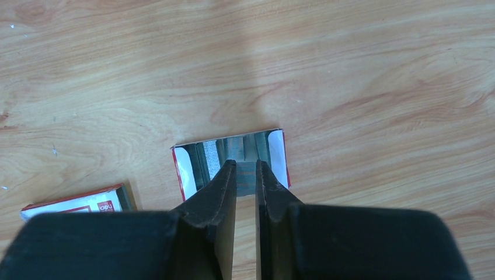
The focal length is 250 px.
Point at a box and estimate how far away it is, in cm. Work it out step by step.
Location: (107, 199)
Edge pixels: (20, 213), (128, 196)
Size in pixels = √((128 - 20)² + (213 - 196)²) = 109 px
True size ≈ 7.0 cm
Distance from the camera = focal length · true size / size in pixels = 250 · 7.0 / 109 = 16.1 cm
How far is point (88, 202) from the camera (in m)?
0.160
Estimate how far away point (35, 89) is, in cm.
15.8
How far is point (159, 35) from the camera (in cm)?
15.1
